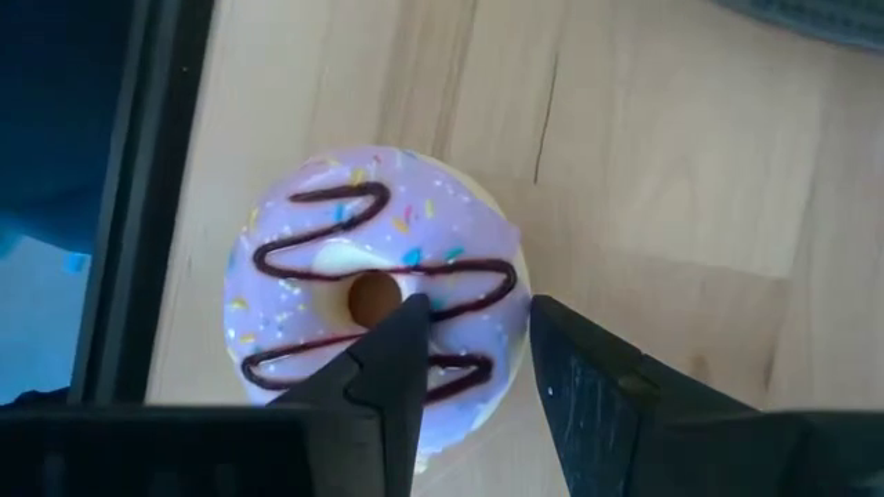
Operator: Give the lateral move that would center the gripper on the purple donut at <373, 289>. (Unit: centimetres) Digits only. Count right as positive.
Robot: -2.9
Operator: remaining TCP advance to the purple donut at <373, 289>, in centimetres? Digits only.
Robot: 1.3
